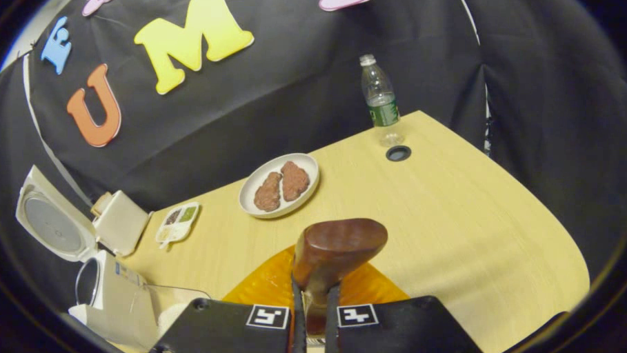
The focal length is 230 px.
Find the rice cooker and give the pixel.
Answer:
(103, 293)

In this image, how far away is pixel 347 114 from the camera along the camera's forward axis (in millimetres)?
642

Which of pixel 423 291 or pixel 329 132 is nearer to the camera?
pixel 423 291

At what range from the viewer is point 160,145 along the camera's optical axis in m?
0.62

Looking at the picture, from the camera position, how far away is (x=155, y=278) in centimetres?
39.4

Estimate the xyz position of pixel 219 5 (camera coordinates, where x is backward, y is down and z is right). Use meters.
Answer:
(-0.409, -0.559, -0.279)

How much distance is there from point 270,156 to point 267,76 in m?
0.28

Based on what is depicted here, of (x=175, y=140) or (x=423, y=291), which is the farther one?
(x=175, y=140)

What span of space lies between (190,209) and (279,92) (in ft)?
1.54

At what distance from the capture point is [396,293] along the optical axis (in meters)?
0.09

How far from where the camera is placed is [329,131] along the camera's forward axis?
0.67m

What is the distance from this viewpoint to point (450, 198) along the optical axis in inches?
11.85

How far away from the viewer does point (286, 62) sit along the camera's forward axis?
1.754 ft

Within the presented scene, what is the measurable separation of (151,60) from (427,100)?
0.93 meters

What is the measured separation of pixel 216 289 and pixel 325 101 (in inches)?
23.78

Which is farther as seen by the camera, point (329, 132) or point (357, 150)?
point (329, 132)

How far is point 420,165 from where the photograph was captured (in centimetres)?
38.6

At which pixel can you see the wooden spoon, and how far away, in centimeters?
[338, 248], 7.2 centimeters

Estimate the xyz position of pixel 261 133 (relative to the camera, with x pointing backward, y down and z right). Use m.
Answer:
(-0.645, -0.147, -0.160)
